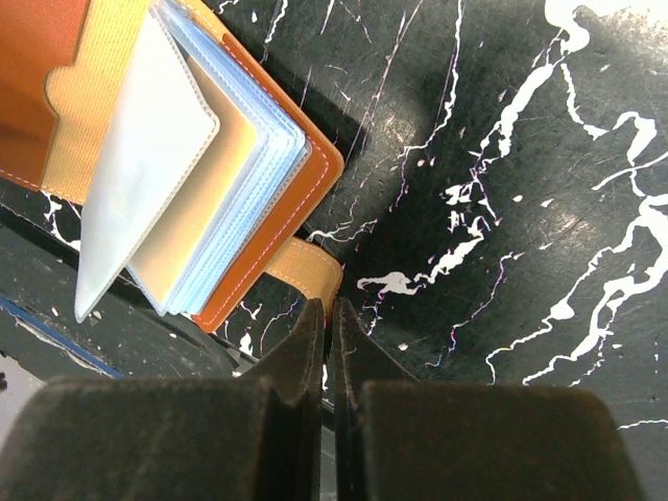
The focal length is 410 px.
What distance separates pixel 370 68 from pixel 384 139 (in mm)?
22

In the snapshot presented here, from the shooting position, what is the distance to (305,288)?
165 millimetres

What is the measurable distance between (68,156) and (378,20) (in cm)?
13.0

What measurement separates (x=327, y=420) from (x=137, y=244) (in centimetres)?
8.2

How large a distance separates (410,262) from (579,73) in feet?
0.247

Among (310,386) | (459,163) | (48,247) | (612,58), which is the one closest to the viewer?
(310,386)

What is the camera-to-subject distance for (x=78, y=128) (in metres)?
0.154

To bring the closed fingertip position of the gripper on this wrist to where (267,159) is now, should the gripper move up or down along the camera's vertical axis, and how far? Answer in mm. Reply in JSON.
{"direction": "up", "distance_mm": 47}

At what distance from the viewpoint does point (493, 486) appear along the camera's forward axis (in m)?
0.028

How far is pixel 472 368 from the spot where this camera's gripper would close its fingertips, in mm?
62

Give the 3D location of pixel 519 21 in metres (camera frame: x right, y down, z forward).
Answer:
(0.048, -0.061, 0.106)

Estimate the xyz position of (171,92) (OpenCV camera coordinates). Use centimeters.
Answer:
(-4.6, -4.6, 11.4)

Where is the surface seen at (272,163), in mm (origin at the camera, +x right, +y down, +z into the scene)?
(-18, -27, 120)

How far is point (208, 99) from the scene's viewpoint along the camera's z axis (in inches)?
4.68

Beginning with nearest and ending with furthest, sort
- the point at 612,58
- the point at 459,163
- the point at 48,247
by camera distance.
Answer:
the point at 612,58, the point at 459,163, the point at 48,247

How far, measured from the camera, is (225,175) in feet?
0.403

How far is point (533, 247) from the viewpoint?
0.131 m

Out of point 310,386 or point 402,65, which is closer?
point 310,386

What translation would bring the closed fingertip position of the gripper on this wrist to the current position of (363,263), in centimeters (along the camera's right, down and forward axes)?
(1.3, -1.6, 0.6)

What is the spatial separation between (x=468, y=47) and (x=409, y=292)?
83mm

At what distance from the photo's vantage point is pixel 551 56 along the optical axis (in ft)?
0.351

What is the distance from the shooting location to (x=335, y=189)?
14.5 cm

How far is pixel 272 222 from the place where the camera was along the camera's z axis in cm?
13.6

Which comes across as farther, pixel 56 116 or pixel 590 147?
pixel 56 116

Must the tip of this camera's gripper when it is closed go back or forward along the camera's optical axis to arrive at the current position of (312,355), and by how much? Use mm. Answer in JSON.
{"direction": "back", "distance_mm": 57}

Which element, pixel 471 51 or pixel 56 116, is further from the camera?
pixel 56 116

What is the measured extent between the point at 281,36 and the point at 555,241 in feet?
0.353
